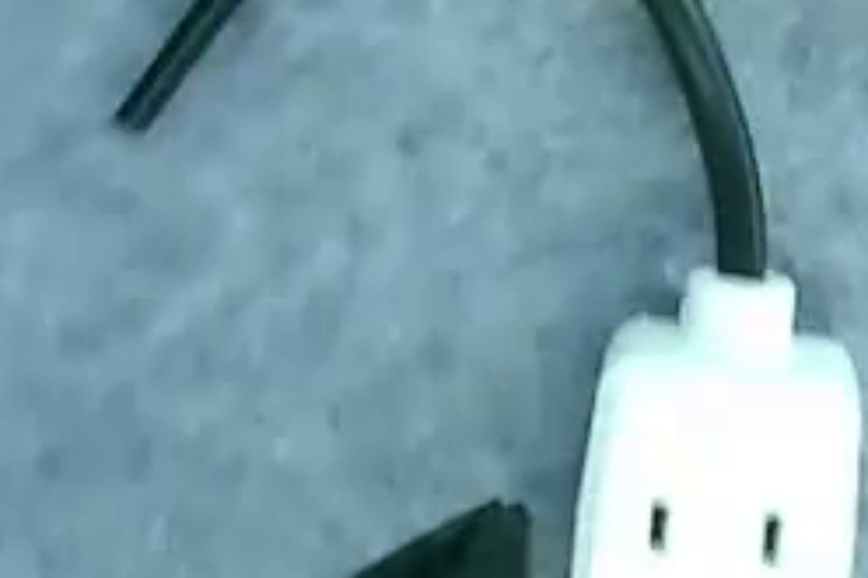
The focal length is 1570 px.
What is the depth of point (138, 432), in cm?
18.1
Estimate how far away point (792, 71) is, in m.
0.166
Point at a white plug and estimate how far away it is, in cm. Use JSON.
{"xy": [715, 523], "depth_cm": 16.4}
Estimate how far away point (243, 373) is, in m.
0.179
